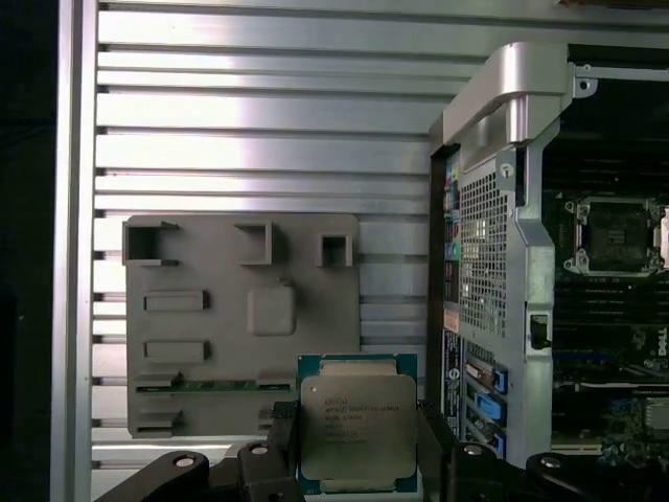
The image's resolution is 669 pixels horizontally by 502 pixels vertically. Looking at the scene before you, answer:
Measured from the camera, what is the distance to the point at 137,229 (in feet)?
1.20

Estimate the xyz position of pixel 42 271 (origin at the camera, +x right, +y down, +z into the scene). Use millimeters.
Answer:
(-846, 47, 1196)

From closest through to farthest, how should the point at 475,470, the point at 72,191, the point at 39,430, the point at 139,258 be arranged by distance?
the point at 475,470 → the point at 139,258 → the point at 72,191 → the point at 39,430

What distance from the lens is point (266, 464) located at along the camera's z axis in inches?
3.94

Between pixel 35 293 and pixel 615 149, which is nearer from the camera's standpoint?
pixel 615 149

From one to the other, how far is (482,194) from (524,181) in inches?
1.96

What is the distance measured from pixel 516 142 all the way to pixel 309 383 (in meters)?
0.19

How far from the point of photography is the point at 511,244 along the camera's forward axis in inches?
10.05

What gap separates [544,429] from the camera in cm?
23.5

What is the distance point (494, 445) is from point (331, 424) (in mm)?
175

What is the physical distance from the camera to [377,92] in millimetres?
405

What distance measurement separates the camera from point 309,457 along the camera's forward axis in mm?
150

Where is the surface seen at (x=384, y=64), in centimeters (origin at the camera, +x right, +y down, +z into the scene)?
(5.1, -18.8, 40.6)

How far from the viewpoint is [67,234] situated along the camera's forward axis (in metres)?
0.39

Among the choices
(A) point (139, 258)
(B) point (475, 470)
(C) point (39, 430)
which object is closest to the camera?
(B) point (475, 470)

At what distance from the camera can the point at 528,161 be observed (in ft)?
0.83

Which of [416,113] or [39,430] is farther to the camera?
[39,430]

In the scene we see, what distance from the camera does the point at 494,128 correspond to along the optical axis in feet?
0.89

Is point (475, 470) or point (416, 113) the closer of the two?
point (475, 470)

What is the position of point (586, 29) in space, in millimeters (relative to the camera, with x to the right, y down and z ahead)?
(258, -229, 416)

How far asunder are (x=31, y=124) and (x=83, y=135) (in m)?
1.05

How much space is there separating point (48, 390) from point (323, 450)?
136.1 cm

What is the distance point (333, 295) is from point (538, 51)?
0.825ft
